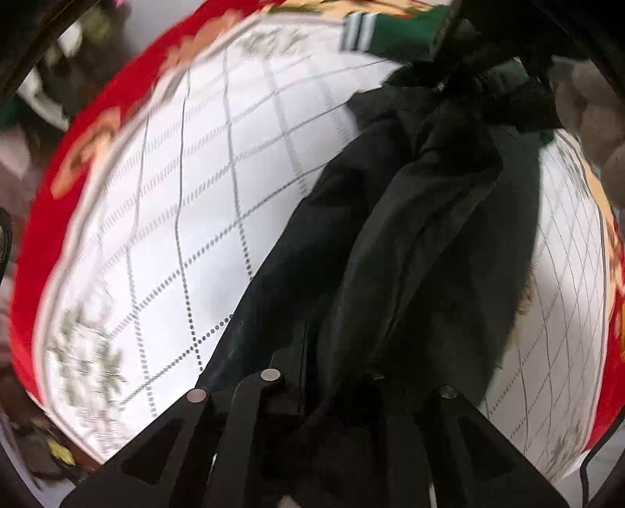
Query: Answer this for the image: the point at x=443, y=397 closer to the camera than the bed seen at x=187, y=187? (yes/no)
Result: yes
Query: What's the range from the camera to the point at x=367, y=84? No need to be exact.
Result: about 8 inches
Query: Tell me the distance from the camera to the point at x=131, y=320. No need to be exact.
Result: about 6 inches
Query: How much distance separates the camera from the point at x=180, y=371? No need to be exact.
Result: about 5 inches
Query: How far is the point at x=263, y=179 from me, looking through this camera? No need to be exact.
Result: about 7 inches
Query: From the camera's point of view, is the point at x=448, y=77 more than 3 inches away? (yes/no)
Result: yes
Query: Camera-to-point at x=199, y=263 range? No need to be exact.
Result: about 6 inches
